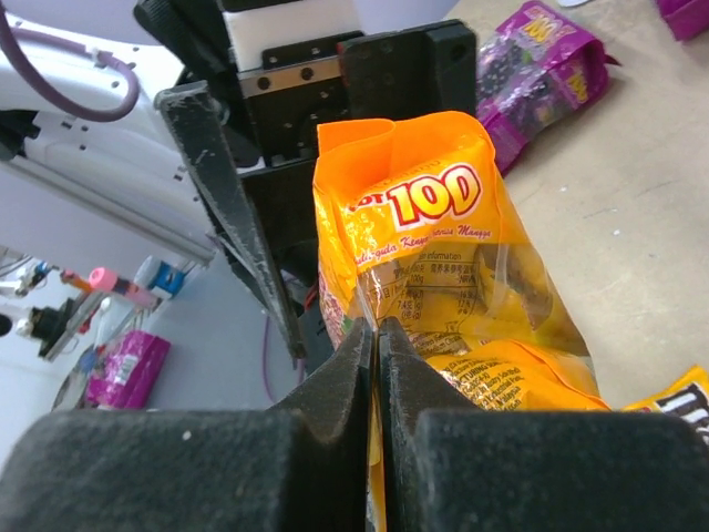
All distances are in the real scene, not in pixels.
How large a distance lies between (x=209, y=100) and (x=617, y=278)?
1.004 ft

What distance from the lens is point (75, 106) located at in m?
0.369

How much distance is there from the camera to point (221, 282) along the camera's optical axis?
844 millimetres

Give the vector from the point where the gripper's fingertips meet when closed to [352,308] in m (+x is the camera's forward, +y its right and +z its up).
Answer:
(-0.005, -0.007, 0.005)

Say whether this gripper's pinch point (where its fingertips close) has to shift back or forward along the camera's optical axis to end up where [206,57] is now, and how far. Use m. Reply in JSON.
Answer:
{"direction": "forward", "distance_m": 0.124}

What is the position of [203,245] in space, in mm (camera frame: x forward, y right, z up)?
(922, -283, 38)

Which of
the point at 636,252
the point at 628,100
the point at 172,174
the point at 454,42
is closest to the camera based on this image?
the point at 454,42

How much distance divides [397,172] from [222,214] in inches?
3.58

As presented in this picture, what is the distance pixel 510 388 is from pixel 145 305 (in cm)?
98.4

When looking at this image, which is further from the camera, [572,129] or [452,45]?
[572,129]

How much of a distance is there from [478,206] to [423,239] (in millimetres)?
21

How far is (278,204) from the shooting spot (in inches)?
9.83

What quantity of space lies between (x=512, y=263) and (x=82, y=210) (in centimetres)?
86.7

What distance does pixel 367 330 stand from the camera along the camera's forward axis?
0.413 ft

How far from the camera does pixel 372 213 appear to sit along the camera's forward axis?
147 millimetres

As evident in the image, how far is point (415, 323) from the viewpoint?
0.148 m

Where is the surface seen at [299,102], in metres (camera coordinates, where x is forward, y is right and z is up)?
(0.232, -0.026, 0.078)

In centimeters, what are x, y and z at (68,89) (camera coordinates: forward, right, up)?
(36.3, -20.9, 12.9)

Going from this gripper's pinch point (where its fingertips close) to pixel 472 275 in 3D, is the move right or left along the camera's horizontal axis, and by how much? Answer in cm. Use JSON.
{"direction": "right", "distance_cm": 3.1}

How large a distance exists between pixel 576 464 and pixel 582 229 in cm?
40.0

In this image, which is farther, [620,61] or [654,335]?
[620,61]

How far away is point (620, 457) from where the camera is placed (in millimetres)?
31

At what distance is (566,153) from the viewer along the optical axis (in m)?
0.434

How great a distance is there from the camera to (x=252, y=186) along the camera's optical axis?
24.1 centimetres

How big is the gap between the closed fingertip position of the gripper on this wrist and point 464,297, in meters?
0.029

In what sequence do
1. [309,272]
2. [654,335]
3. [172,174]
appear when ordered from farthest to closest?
[309,272] → [172,174] → [654,335]

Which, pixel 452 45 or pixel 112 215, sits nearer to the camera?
pixel 452 45
